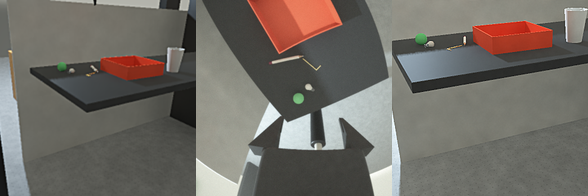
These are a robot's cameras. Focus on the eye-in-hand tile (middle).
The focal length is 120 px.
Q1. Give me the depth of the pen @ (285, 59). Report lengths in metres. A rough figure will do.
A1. 0.39 m

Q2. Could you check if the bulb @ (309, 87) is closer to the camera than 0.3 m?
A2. nope

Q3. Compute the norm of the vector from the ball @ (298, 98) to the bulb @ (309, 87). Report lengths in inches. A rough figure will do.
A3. 2 in

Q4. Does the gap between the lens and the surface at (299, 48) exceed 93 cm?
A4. nope

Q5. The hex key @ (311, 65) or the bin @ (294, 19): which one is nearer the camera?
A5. the bin

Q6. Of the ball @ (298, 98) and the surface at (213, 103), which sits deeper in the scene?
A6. the surface at (213, 103)

